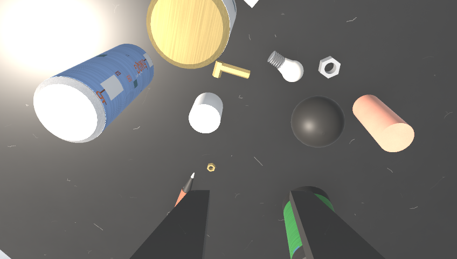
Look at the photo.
How far is the can @ [92, 93] from the fingertips, broken down into sideways, up-down and forward-back? Round it. 11 centimetres to the left, 1 centimetre up, 10 centimetres forward
How far is the can @ [190, 29] from the fingertips, broken down into sideways, up-down and forward-back? Round it. 3 centimetres to the left, 5 centimetres up, 10 centimetres forward
How far is the bulb @ [286, 67] from the fingertips, broken down into sideways, up-down and forward-back? Round it. 5 centimetres to the right, 1 centimetre up, 21 centimetres forward
